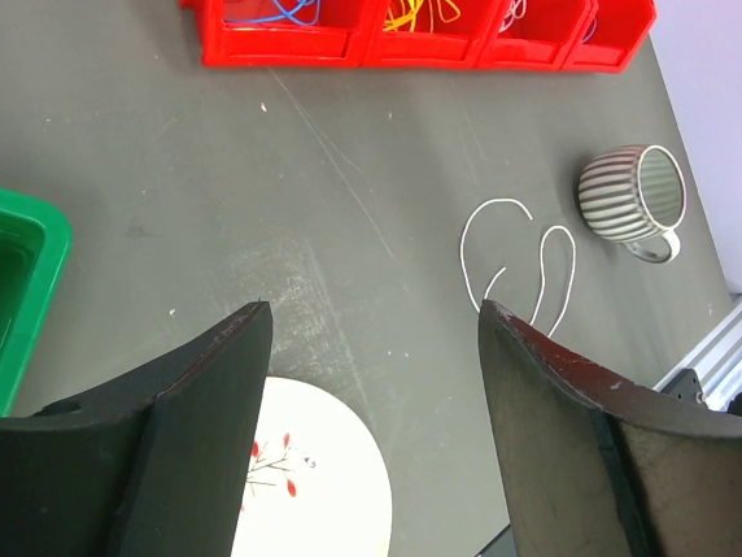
- How far ahead, along the approach direction, is the ribbed grey mug near [631, 188] from the gripper fingers?
- 28.0 cm
- Sideways, where's the green bin near [8, 240] compared to the fingertips?
- Left: 19.1 cm
- how far left-right is the ribbed grey mug near [631, 188] relative to the hand
- Right: 25.1 cm
- gripper pushed 5 cm where it points... still short of the green bin near [8, 240]? Return a boolean.
- True
